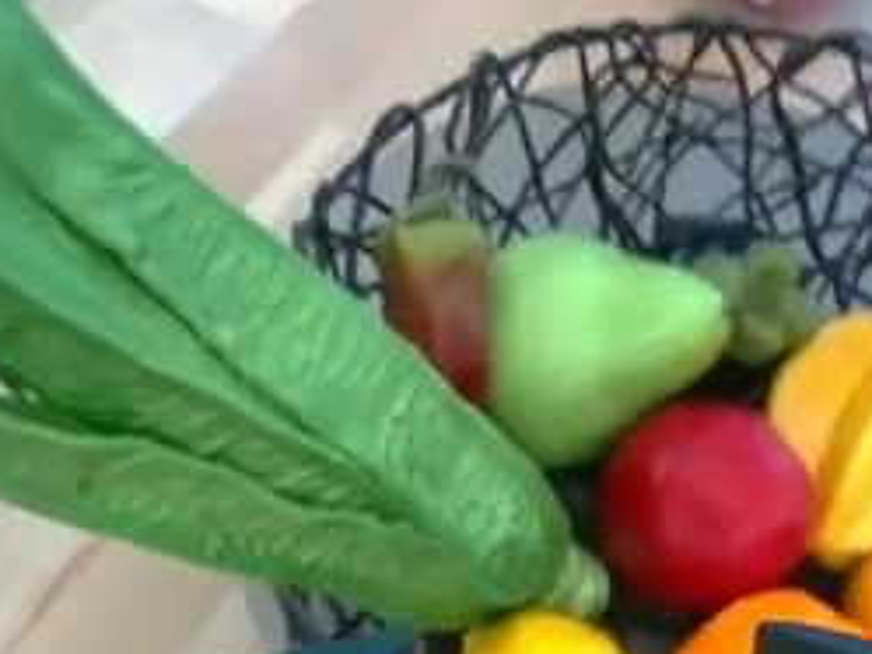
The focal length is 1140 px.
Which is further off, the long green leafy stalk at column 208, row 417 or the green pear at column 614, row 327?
The green pear lies farther out.
